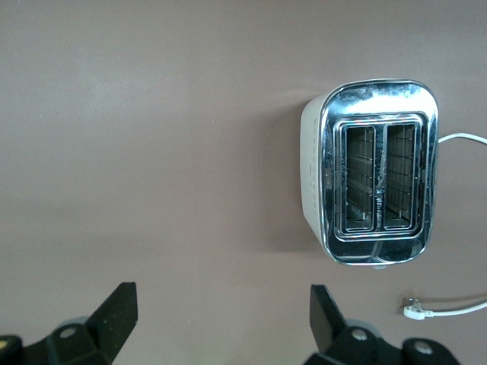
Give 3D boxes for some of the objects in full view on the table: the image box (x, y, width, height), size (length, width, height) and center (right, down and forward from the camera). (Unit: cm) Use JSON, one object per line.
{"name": "silver and white toaster", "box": [300, 80, 138, 186], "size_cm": [24.3, 15.4, 18.1], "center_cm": [17.5, -2.1, 46.8]}

